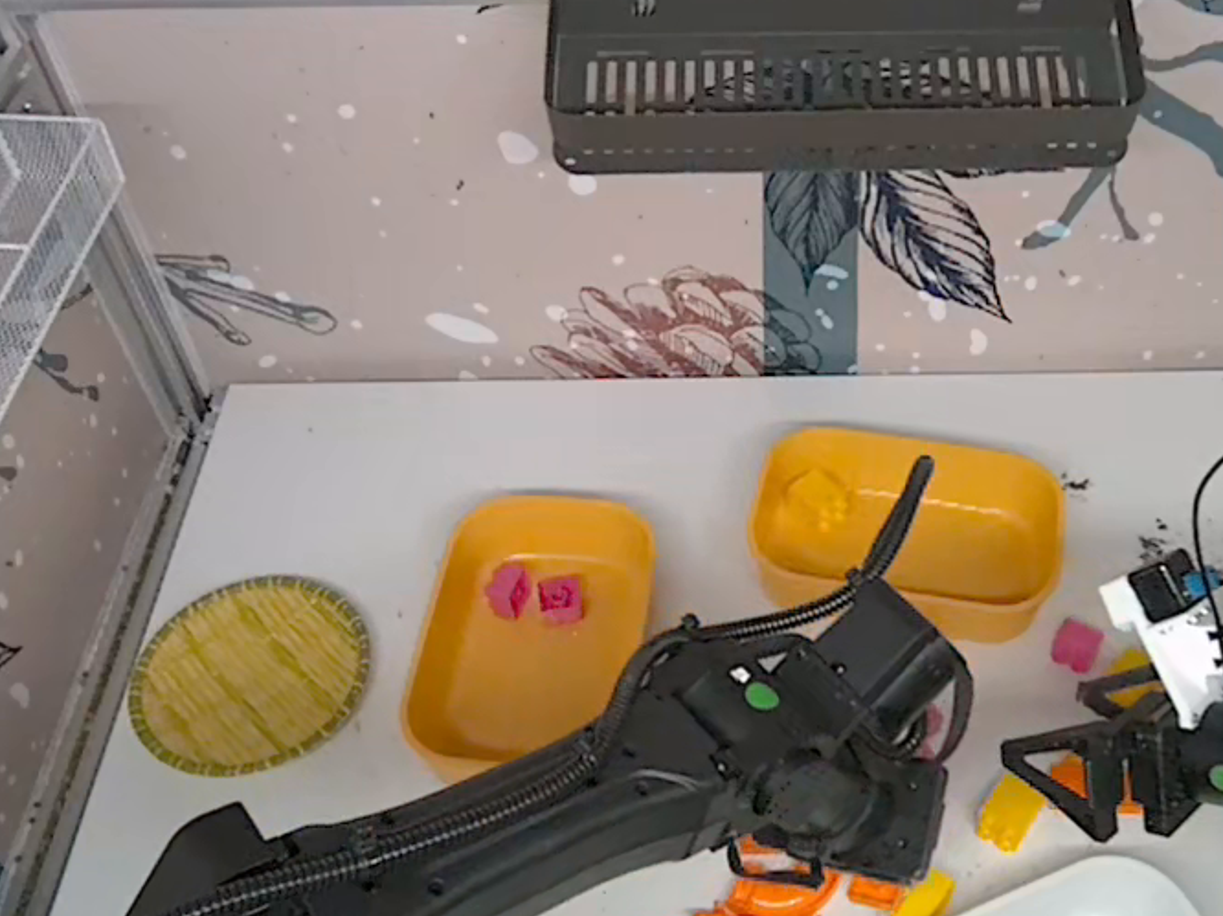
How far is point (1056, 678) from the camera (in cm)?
104.4
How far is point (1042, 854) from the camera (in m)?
0.943
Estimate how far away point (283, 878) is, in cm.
44.8
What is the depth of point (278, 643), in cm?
106.2
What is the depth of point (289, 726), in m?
0.999
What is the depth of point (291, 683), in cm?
104.1
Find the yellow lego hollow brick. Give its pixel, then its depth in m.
(816, 494), 1.133 m
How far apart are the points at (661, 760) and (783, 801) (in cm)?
6.5
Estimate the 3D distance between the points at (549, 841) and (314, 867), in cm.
8.7
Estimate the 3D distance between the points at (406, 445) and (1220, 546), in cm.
72.8
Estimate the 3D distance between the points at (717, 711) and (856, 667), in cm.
8.5
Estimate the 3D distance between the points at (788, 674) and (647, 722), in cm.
10.5
